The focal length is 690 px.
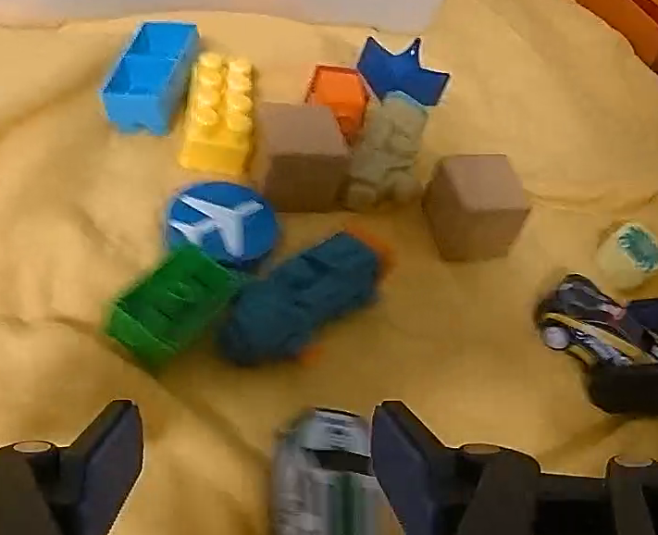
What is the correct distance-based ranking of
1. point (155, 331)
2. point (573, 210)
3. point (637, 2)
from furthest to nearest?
point (637, 2) → point (573, 210) → point (155, 331)

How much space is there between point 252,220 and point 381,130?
7.5 cm

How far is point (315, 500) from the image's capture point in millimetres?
170

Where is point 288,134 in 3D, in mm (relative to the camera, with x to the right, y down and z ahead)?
(-14, -47, 244)

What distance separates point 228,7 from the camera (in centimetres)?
31.8

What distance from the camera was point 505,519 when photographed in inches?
3.22

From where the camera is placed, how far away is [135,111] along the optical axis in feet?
0.821

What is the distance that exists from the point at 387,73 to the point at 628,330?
0.159m

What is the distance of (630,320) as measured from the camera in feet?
0.797

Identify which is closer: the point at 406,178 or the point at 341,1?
the point at 406,178

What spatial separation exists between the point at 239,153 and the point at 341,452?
4.76 inches

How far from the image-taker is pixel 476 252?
0.862 feet

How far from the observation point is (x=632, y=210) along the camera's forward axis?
0.316 m

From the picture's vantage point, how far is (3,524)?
0.073m

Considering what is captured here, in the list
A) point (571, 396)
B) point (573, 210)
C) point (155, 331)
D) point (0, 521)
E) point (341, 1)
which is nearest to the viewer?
point (0, 521)

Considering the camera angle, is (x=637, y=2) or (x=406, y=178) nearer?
(x=406, y=178)

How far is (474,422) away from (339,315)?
0.057m

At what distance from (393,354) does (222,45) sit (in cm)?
16.5

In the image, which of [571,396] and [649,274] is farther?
[649,274]

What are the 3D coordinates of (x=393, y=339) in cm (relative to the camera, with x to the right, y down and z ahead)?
(2.2, 2.4, 23.2)

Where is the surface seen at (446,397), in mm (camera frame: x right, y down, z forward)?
(39, 43, 223)

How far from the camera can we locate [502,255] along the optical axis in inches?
10.71

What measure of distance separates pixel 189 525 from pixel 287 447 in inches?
1.37
